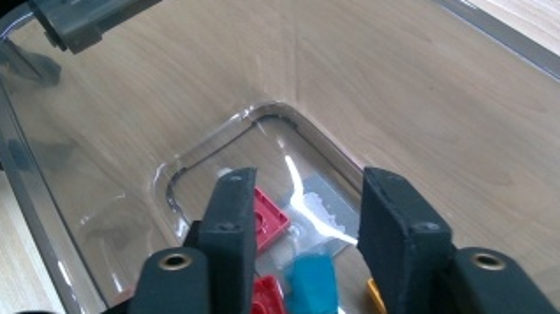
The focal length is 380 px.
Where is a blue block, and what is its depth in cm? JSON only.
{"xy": [310, 286], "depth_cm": 21.1}
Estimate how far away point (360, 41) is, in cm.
19.5
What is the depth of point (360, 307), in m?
0.213
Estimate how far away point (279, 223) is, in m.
0.228
